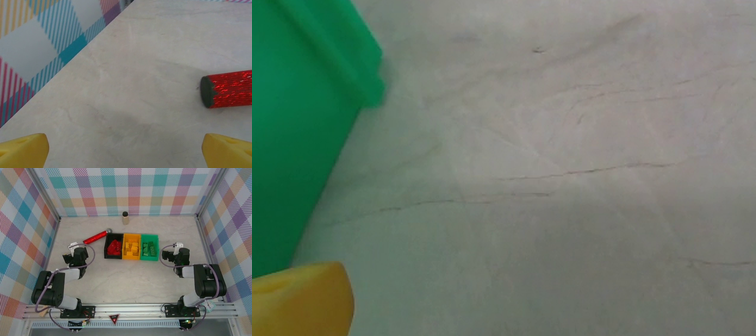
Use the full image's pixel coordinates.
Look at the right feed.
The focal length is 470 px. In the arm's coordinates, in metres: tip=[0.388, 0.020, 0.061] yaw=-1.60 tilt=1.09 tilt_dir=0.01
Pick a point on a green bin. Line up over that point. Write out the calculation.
Green bin: pixel (259, 109)
Where the gripper would land: (594, 334)
Gap right in the image: about -0.090 m
Gap up in the image: about 0.050 m
Image right, in the arm's axes = (cos(yaw), sin(yaw)) = (cos(-1.60), sin(-1.60)) = (-0.029, -1.000)
Image up, in the arm's axes = (-sin(yaw), cos(yaw)) = (1.000, -0.029)
Move = gap right * image right + gap up * image up = -0.090 * (-0.029, -1.000) + 0.050 * (1.000, -0.029) = (0.053, 0.089) m
Target = tip + move = (0.388, 0.020) + (0.053, 0.089) = (0.441, 0.109) m
Distance to move = sqrt(0.053^2 + 0.089^2) = 0.104 m
Lined up already (within 0.02 m)? 0.104 >= 0.02, so no
